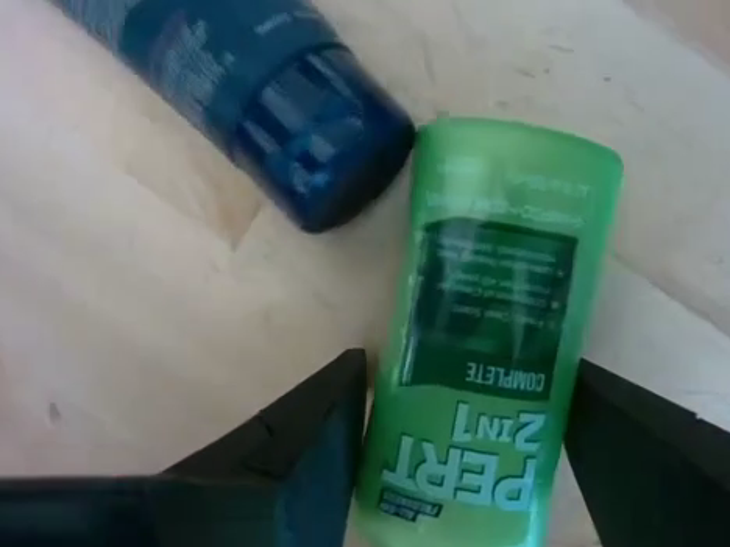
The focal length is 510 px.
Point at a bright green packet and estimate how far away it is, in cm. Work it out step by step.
Location: (498, 312)
Opposite edges: (391, 331), (577, 362)
Apparent size = sqrt((577 - 391)^2 + (362 - 331)^2) = 189 px
Physical size: about 3.4 cm
Depth = focal length * physical size / apparent size = 510 * 3.4 / 189 = 9.2 cm
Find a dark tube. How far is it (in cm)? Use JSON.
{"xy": [264, 86], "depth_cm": 9.7}
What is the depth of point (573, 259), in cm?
8.8
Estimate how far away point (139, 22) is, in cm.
10.0
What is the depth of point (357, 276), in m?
0.126
